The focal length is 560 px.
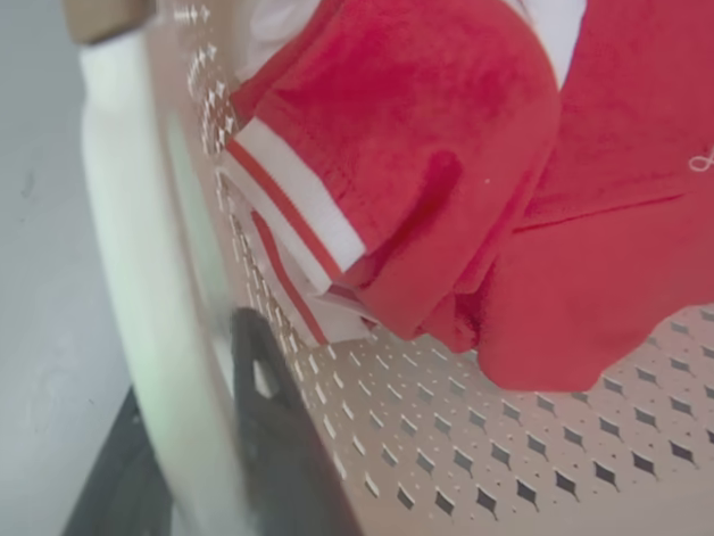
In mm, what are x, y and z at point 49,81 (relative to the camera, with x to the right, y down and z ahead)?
(-223, -139, 375)

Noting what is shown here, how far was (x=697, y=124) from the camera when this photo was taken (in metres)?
0.206

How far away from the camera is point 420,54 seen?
6.40 inches

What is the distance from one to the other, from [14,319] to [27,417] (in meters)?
0.087

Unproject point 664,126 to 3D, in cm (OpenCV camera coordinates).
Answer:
(9.6, -4.5, 20.3)

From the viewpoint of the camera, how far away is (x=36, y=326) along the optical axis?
1.342ft

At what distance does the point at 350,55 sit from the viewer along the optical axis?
159mm

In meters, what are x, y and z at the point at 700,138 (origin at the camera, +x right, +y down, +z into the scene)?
(0.109, -0.042, 0.207)

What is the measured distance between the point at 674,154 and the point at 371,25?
11.0 cm

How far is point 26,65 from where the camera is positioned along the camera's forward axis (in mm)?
370

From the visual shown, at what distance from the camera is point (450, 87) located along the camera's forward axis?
163mm

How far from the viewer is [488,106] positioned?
0.161 meters

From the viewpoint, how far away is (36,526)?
438 mm

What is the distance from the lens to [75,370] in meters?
0.419
